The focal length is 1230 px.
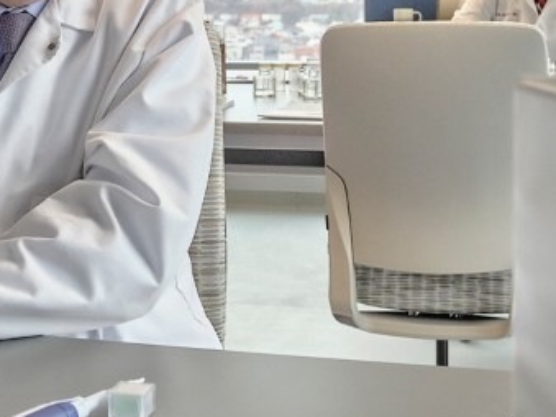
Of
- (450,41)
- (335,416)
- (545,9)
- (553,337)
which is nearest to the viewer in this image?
(553,337)

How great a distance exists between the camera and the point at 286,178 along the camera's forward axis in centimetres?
545

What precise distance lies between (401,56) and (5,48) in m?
1.00

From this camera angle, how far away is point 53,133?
155 cm

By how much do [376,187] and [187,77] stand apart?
1034 millimetres

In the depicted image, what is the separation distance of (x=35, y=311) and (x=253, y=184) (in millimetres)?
4140

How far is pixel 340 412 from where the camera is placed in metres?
1.01

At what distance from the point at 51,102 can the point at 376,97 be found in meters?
1.01

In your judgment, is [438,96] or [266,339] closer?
[438,96]

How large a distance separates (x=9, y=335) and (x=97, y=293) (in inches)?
4.5

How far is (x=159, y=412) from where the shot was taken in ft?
3.29

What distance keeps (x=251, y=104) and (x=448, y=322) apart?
2.17 metres

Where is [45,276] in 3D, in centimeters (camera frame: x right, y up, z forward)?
(-24, -7, 127)

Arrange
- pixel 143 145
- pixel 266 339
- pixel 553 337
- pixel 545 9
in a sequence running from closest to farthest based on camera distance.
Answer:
pixel 553 337 < pixel 143 145 < pixel 266 339 < pixel 545 9

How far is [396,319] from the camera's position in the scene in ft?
8.36

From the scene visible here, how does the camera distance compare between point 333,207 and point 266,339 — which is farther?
point 266,339

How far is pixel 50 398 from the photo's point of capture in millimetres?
1045

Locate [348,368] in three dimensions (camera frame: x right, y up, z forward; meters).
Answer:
(0.06, -0.14, 1.11)

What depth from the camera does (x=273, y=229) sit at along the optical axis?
17.0ft

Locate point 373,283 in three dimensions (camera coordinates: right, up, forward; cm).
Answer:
(20, -16, 261)

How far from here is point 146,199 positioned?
53.8 inches

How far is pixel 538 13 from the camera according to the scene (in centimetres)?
489

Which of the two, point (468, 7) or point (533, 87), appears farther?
point (468, 7)
